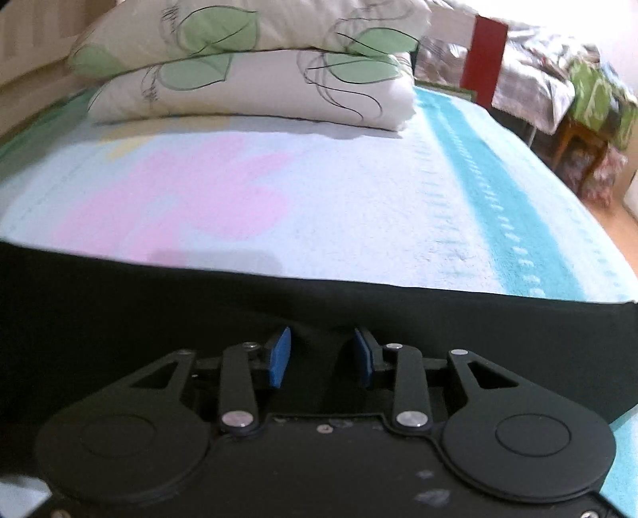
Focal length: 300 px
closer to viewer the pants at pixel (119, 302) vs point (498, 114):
pants at pixel (119, 302)
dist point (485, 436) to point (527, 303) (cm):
17.2
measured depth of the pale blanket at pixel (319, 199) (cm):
26.0
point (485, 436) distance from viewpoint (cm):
4.7
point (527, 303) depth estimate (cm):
17.7
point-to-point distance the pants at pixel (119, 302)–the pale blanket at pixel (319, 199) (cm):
18.3
